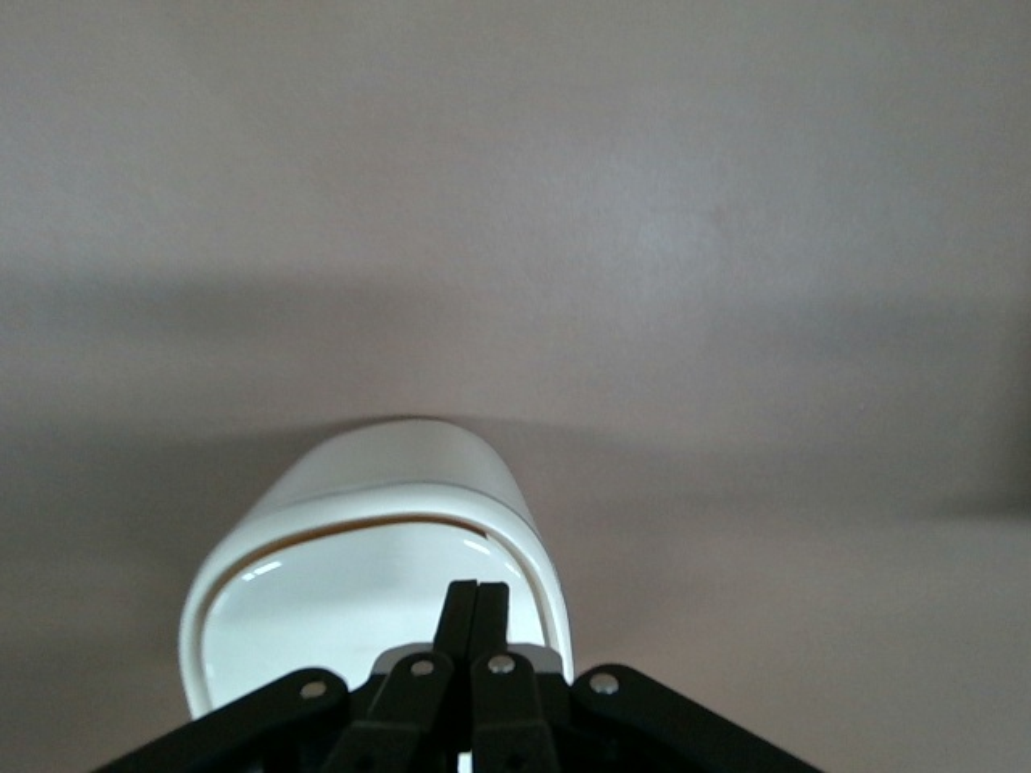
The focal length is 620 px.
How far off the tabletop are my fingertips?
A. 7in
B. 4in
A. 7in

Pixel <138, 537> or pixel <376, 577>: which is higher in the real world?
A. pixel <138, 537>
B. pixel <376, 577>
B. pixel <376, 577>

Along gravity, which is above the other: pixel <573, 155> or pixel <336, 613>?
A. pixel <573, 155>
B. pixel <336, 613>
B. pixel <336, 613>

